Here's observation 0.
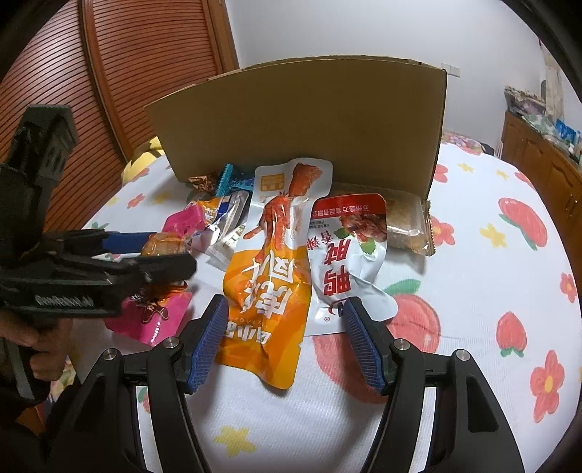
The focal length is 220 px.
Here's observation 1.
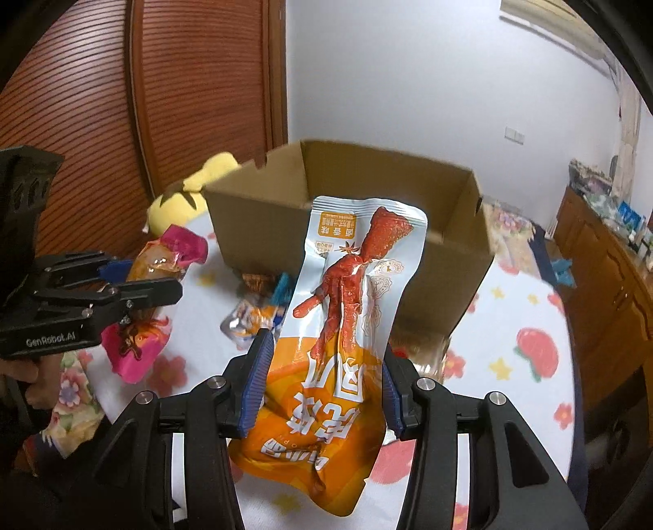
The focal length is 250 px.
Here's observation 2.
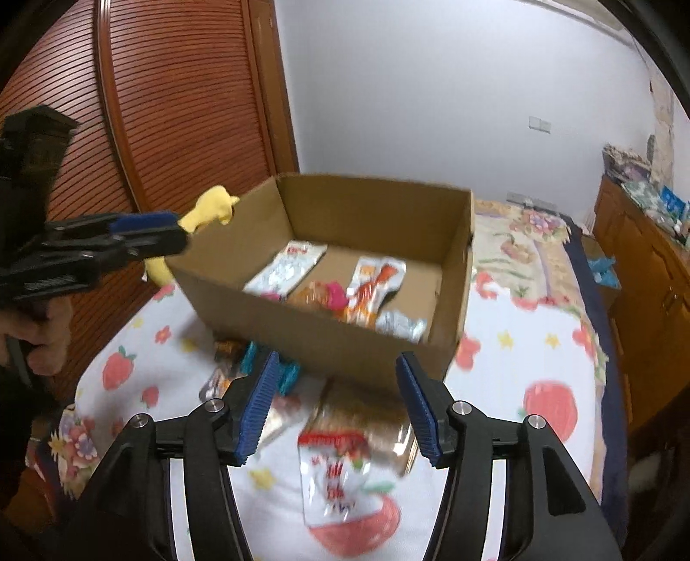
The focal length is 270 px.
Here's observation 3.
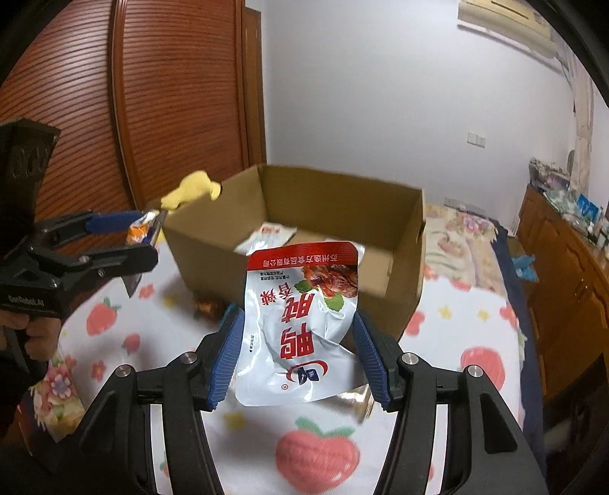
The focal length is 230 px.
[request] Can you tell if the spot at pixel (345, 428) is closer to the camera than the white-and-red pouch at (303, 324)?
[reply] No
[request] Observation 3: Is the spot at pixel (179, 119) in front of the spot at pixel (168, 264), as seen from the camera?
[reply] No
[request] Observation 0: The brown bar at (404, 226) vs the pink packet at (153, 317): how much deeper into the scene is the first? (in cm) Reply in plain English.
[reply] Seen from the camera, the brown bar at (404, 226) lies further off than the pink packet at (153, 317) by about 2.1 cm.
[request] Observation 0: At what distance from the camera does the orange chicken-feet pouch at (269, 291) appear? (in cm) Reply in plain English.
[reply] Looking through the camera, the orange chicken-feet pouch at (269, 291) is about 12.1 cm away.
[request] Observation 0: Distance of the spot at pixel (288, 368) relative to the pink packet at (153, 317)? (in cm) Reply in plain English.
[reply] As the crow flies, the pink packet at (153, 317) to the spot at pixel (288, 368) is 9.0 cm.
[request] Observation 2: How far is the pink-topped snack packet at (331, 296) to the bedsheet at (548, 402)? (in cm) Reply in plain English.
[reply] distance from the pink-topped snack packet at (331, 296) to the bedsheet at (548, 402) is roughly 28.9 cm
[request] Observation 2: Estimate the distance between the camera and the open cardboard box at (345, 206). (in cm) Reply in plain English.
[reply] The open cardboard box at (345, 206) appears at a camera distance of 39.6 cm.
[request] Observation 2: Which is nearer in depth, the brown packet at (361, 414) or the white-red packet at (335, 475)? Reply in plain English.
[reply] Looking at the brown packet at (361, 414) and the white-red packet at (335, 475), the camera sits closer to the white-red packet.
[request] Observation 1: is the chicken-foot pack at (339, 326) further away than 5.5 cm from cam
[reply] Yes
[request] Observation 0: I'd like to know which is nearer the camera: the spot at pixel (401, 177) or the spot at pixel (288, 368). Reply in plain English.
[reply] Measured from the camera, the closer of the spot at pixel (401, 177) and the spot at pixel (288, 368) is the spot at pixel (288, 368).
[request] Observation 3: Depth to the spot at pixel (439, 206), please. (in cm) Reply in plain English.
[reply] Relative to the camera, the spot at pixel (439, 206) sits at a depth of 116.5 cm.
